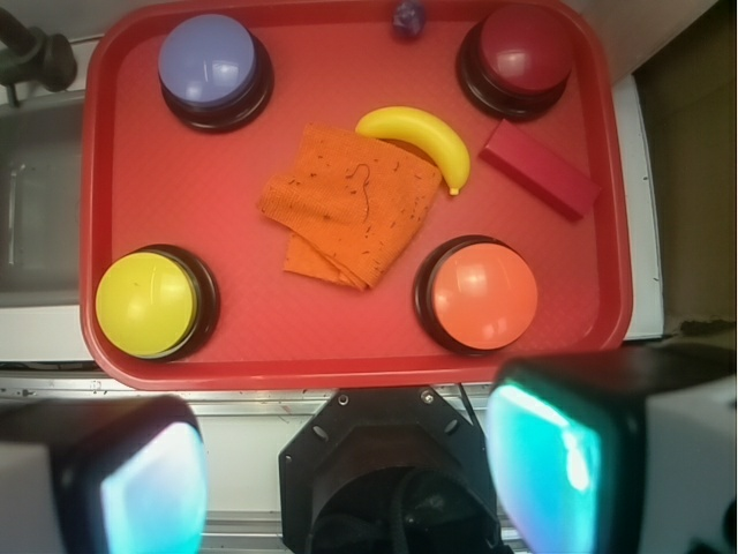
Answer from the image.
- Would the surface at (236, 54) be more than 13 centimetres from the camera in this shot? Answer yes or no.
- Yes
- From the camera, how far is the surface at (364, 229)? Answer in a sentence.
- From where the picture was taken, the surface at (364, 229) is about 26.9 centimetres away.
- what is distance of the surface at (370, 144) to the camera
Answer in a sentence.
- The estimated depth of the surface at (370, 144) from the camera is 27.8 centimetres.
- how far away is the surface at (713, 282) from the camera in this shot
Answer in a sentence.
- From where the picture was taken, the surface at (713, 282) is about 26.1 centimetres away.
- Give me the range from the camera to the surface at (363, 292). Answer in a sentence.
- Seen from the camera, the surface at (363, 292) lies at a depth of 29.1 centimetres.
